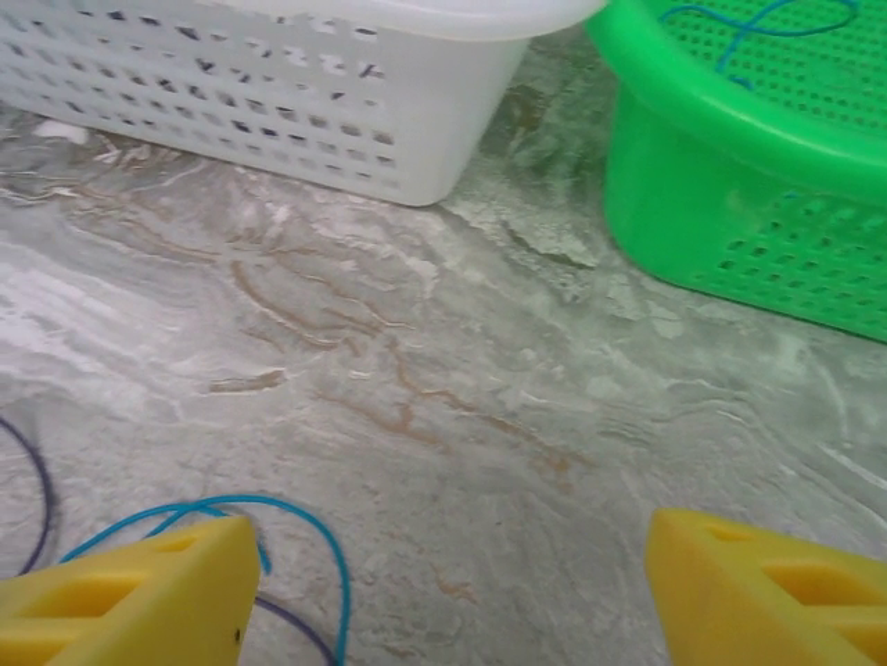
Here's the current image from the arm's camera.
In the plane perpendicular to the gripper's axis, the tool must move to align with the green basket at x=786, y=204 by 0.087 m to the right and 0.043 m up.
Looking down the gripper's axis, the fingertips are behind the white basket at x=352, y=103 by 0.096 m.
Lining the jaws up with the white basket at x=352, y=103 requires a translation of 0.027 m to the left and 0.066 m up.
